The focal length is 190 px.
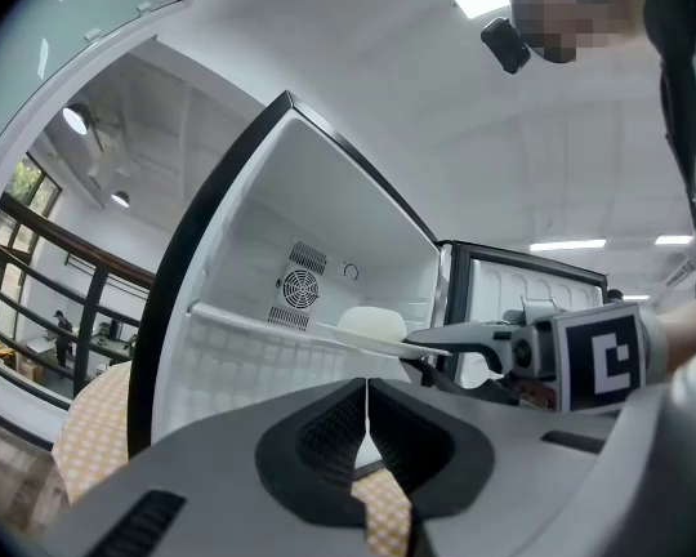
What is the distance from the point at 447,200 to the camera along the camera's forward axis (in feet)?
9.538

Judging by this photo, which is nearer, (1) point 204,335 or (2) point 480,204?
(1) point 204,335

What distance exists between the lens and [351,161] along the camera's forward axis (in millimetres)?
239

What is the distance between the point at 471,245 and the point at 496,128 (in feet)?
9.081

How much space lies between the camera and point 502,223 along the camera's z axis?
2.988m

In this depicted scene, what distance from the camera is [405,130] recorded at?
209.2 cm

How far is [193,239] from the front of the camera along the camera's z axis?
0.424ft

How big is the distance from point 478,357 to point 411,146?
2.782 metres

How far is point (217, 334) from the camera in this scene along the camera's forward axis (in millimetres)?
300

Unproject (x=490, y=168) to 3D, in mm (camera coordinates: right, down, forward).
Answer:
(2032, -1627, 2213)

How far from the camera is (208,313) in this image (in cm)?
17.5

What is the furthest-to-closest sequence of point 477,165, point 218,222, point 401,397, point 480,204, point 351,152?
point 480,204, point 477,165, point 351,152, point 218,222, point 401,397

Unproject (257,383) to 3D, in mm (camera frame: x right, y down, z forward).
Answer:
(-179, 202, 334)

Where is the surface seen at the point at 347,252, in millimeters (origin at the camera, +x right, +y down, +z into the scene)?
(-2, -65, 476)

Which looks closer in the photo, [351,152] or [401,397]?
[401,397]

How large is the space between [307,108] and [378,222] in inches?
8.33

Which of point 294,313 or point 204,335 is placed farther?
point 294,313

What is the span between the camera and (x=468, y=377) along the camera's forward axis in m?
0.287

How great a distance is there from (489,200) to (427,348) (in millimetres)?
3680

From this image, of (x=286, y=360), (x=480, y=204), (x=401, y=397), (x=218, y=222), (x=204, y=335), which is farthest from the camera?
(x=480, y=204)

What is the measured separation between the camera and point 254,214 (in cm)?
35.2

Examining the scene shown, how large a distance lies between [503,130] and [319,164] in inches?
117.60

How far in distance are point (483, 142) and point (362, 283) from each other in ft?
9.457
